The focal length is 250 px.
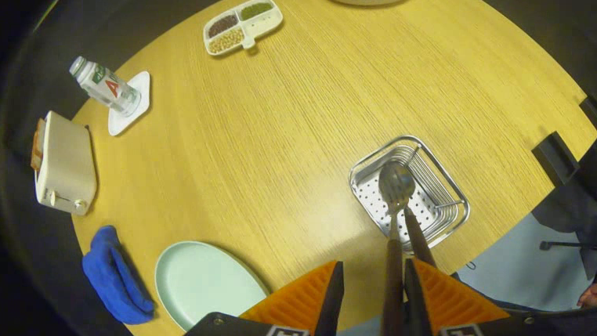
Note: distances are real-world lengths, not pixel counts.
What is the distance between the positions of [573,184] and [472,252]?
49.69 inches

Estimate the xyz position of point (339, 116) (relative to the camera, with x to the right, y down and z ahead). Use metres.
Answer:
(0.053, -0.079, 0.327)

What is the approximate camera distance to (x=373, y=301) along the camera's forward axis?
0.819ft

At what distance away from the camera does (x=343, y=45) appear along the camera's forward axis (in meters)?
0.364

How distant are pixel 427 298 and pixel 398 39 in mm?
420

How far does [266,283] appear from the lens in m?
0.291

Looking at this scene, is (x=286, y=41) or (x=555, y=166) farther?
(x=286, y=41)

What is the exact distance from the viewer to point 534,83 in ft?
0.859

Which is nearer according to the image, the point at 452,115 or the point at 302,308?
the point at 302,308

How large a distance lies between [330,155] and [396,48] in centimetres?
23.1

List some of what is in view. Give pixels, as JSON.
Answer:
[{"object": "white square coaster", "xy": [135, 108]}]

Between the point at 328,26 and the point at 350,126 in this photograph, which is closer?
the point at 350,126

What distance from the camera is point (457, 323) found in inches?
2.44

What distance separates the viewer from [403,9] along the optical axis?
1.201ft

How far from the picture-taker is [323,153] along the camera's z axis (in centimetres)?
31.9

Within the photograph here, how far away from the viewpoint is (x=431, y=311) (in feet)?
0.250

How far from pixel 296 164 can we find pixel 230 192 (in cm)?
10.1

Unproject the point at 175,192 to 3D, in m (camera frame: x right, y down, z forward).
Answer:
(-0.194, 0.042, 0.354)
